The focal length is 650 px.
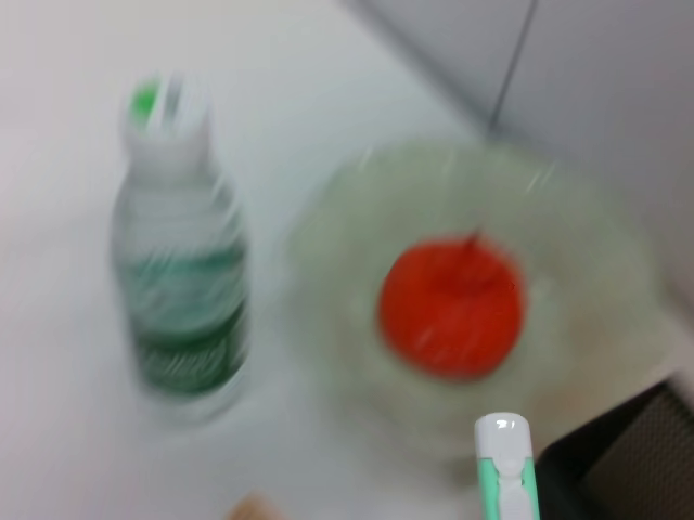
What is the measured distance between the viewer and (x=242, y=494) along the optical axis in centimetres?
33.2

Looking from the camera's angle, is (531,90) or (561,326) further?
(531,90)

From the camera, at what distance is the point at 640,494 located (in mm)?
312

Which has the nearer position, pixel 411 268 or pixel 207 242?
pixel 207 242

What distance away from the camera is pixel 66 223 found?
17.04 inches

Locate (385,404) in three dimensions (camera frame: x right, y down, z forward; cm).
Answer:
(1.8, 8.1, 37.3)

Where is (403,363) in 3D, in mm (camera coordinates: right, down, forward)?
(29, 60, 388)

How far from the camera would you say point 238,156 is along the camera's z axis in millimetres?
492

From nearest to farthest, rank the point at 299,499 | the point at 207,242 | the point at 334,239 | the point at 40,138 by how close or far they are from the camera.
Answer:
the point at 207,242
the point at 299,499
the point at 334,239
the point at 40,138

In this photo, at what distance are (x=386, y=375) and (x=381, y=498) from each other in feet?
0.23

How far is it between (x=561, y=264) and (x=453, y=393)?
11.7 cm

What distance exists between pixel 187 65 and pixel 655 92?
36.1cm

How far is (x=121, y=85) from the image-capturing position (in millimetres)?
529

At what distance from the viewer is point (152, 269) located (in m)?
0.27

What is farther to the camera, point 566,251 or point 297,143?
point 297,143

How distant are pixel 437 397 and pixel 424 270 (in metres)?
0.07

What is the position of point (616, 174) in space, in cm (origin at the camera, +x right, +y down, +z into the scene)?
(18.6, -6.2, 47.1)

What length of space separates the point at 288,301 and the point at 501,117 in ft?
0.83

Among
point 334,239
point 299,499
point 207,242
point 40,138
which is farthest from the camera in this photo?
point 40,138

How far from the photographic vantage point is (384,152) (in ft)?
1.38

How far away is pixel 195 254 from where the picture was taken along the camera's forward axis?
0.27 metres

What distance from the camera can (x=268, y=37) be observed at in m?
0.59

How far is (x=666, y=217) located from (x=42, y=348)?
0.40m
